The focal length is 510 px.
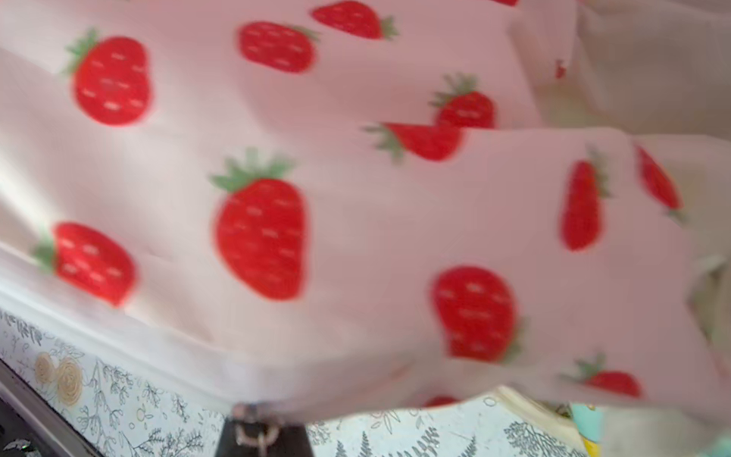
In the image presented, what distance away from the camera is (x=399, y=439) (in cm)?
34.5

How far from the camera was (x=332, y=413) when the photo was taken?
0.094 m

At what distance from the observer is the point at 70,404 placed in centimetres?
45.2

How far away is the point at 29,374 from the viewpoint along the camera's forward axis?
1.561ft

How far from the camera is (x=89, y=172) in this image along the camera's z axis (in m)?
0.068

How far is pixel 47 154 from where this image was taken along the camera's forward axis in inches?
2.63

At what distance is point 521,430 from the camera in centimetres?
32.3

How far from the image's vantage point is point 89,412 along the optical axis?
0.444 m

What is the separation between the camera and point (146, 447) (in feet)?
1.371
